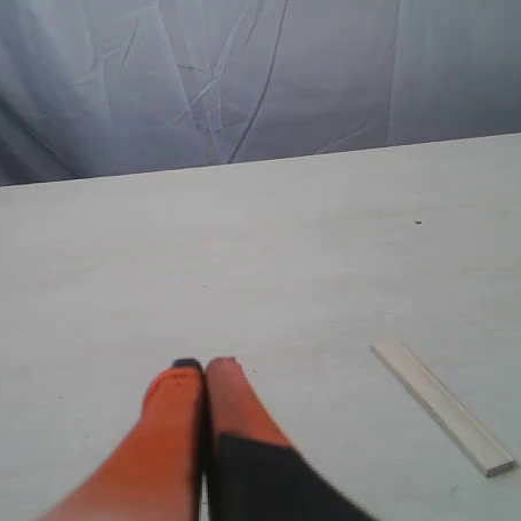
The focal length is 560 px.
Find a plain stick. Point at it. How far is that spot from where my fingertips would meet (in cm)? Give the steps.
Where the fingertips would meet: pixel (208, 398), depth ≈ 12.0 cm
Plain stick: pixel (442, 405), depth ≈ 34.4 cm
Forward = object depth - fingertip depth = 34.4 - 12.0 = 22.4 cm
Right of the fingertips ≈ 14.5 cm
Down from the fingertips ≈ 6.3 cm
Total distance = √(forward² + right² + down²) = √(22.4² + 14.5² + 6.3²) = 27.4 cm
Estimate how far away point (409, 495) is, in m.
0.296
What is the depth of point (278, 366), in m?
0.385
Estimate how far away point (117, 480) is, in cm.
7.3
